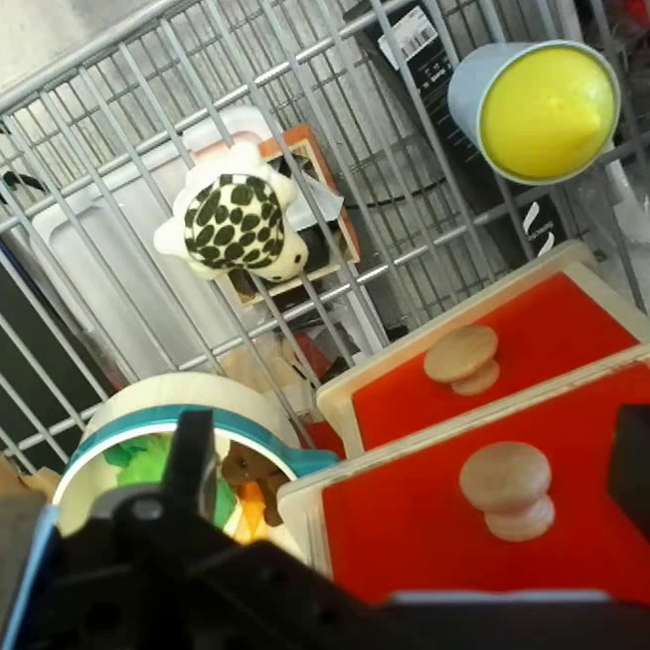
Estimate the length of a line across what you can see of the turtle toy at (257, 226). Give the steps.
Physical span ≈ 6.2 cm
Edges: (184, 187), (307, 254)
Apparent span = sqrt((307 - 184)^2 + (254 - 187)^2) = 140 px
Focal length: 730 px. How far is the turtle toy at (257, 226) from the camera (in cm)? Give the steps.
Depth = focal length * physical span / apparent span = 730 * 6.2 / 140 = 32.3 cm
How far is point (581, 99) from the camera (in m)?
0.239
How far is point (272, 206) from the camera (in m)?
0.310
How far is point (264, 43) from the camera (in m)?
0.883
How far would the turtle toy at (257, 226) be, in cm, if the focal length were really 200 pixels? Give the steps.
Depth = focal length * physical span / apparent span = 200 * 6.2 / 140 = 8.9 cm
